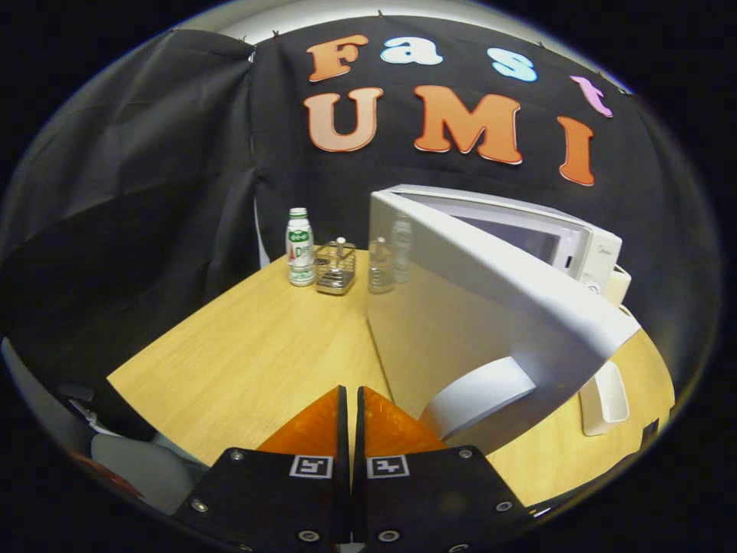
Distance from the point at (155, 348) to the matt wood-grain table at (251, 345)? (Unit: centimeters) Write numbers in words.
Nineteen centimetres.
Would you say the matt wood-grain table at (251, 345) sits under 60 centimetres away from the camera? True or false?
True.
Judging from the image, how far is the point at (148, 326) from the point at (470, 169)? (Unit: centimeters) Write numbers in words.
One hundred nineteen centimetres.
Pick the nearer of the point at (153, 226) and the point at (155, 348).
The point at (155, 348).
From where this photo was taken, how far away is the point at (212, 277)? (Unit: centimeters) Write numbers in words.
Eighty-one centimetres.
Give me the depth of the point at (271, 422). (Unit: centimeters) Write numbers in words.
Twenty-three centimetres.
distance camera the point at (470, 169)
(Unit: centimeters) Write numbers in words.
Sixty-seven centimetres.
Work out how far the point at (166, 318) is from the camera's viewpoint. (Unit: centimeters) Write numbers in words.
Sixty-four centimetres.
